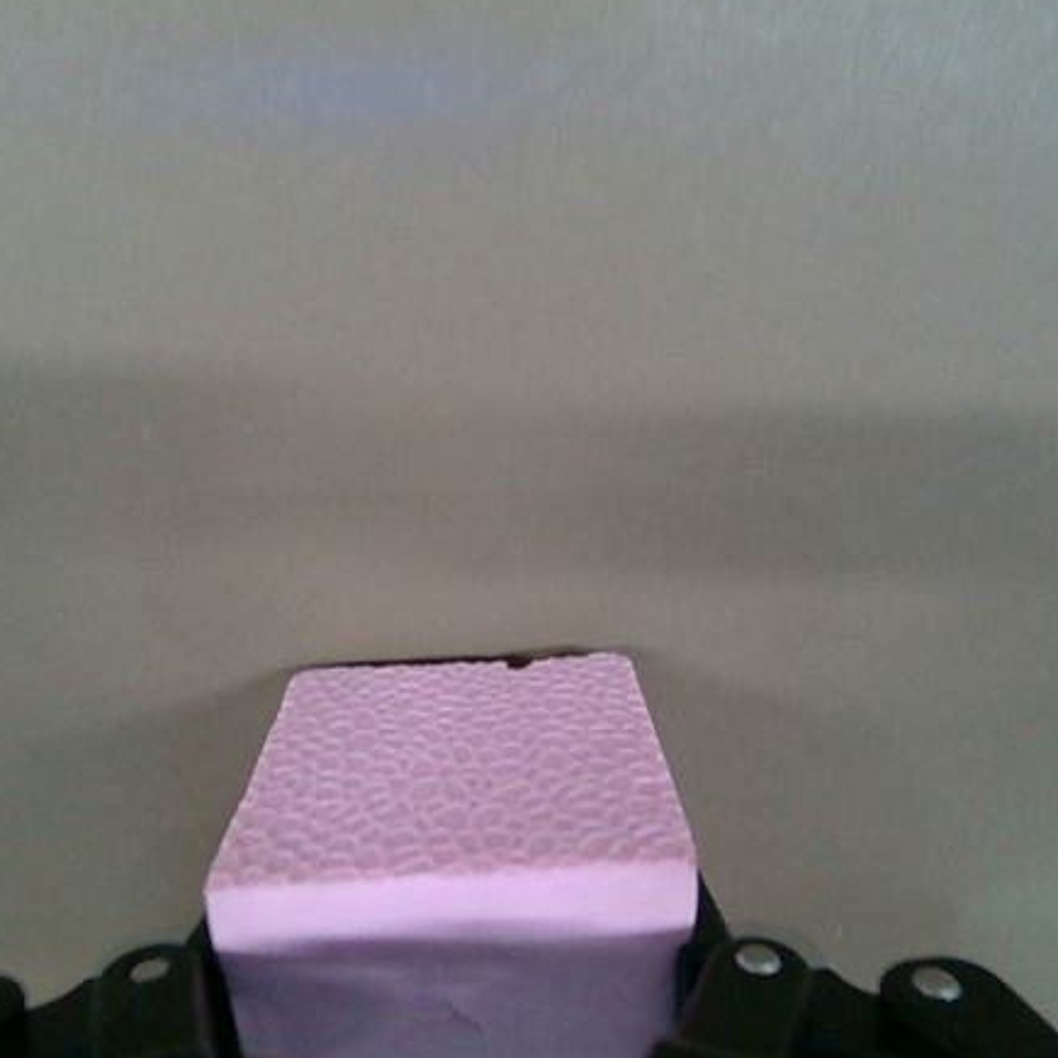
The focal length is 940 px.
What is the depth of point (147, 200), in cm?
14.2
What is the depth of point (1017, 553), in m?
0.181
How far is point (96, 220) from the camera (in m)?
0.142
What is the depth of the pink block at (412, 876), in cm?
11.7
